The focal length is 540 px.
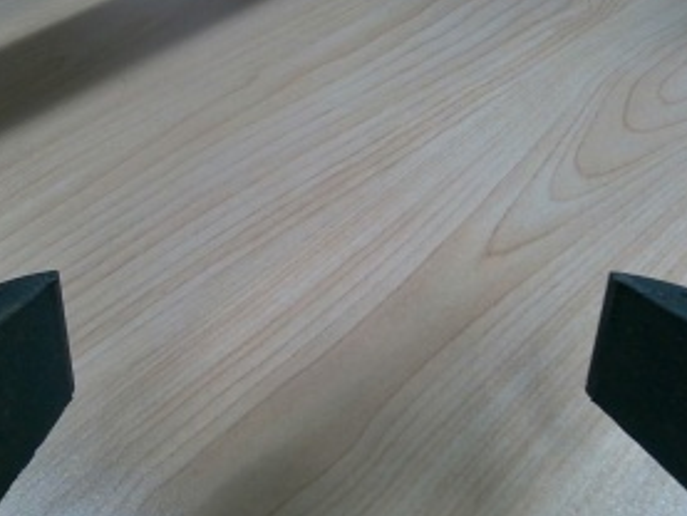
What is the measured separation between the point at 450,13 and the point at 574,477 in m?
0.218

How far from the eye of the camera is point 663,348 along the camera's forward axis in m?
0.082

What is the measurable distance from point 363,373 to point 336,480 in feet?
0.092

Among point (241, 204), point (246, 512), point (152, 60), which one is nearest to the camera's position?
point (246, 512)

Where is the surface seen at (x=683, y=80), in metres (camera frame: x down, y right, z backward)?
(-0.069, 0.130, -0.227)

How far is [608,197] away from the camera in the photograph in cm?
18.3

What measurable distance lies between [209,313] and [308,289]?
0.030 metres

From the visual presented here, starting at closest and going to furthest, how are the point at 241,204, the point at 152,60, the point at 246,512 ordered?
the point at 246,512 → the point at 241,204 → the point at 152,60

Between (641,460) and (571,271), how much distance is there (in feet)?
0.176

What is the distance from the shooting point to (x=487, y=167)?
0.192 metres

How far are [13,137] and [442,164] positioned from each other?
6.77 inches

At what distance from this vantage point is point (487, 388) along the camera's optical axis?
0.138m

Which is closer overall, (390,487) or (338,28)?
(390,487)

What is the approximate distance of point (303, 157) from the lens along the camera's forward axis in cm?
19.6

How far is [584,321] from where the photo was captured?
0.152 meters

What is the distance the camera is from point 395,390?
13.6cm

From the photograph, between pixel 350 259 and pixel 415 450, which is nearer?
pixel 415 450

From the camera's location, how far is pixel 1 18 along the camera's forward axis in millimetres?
282

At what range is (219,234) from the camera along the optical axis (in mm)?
171

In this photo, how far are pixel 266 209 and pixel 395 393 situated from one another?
76 millimetres

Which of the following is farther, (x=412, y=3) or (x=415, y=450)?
(x=412, y=3)

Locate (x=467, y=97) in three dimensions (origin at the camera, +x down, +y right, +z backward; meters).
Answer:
(-0.063, 0.048, -0.220)

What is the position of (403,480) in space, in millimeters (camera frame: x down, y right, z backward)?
(49, 13, -122)
